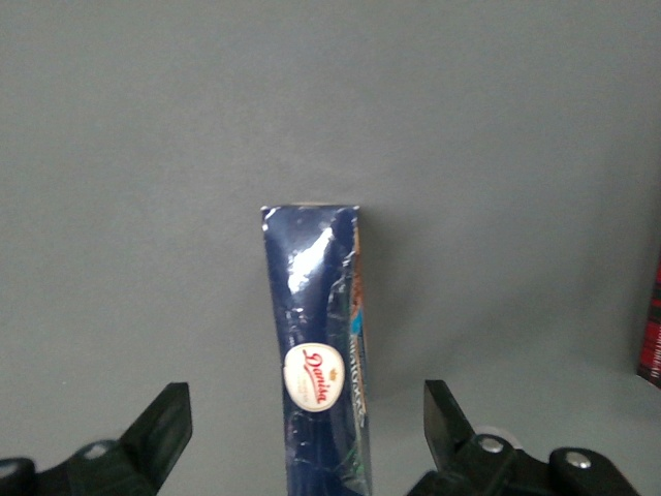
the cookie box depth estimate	182mm
